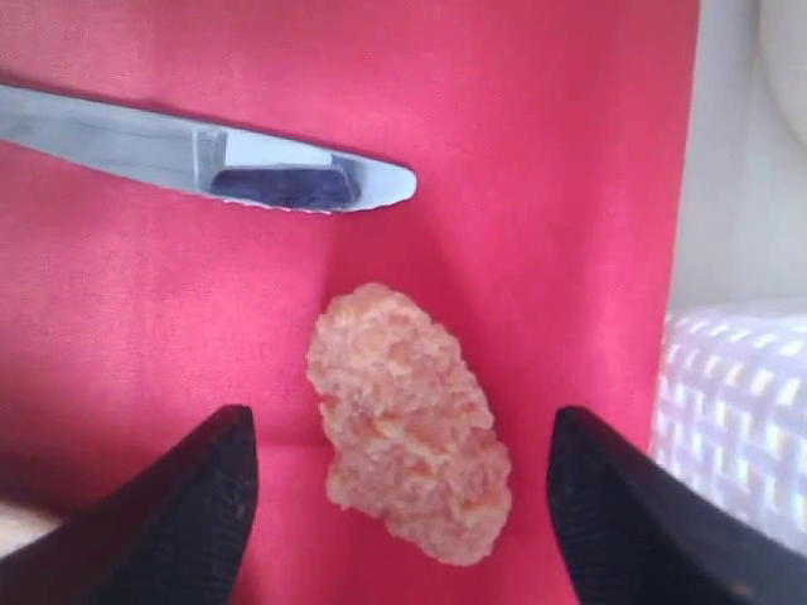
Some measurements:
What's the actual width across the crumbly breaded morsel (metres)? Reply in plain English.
I'd put it at 0.038 m.
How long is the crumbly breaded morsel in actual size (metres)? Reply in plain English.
around 0.067 m
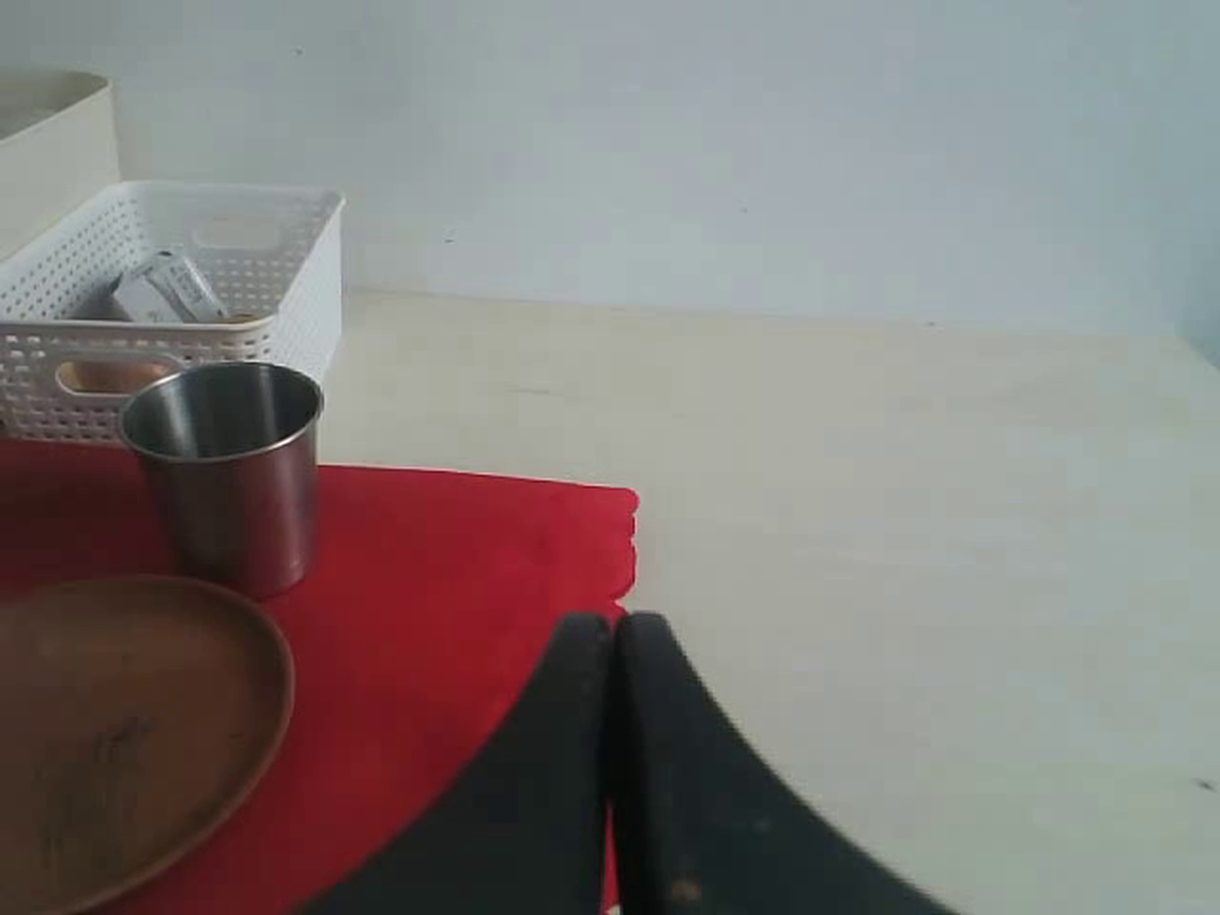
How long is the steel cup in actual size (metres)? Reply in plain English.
around 0.093 m
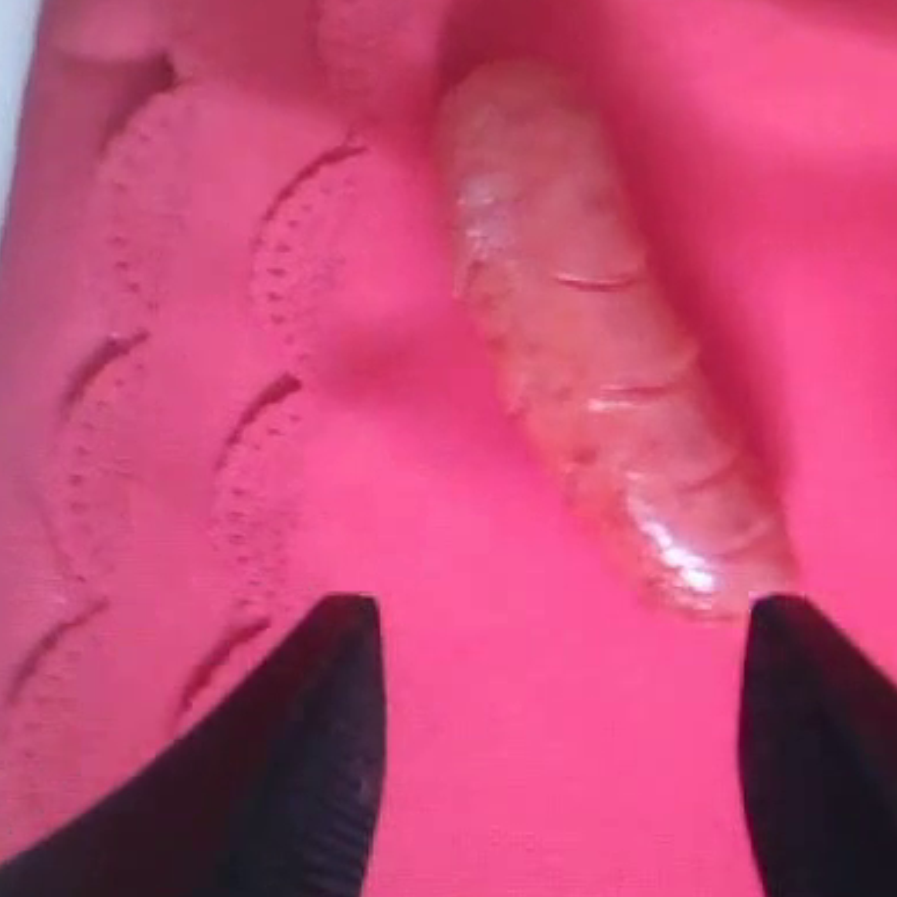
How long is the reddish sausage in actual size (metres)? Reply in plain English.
around 0.087 m
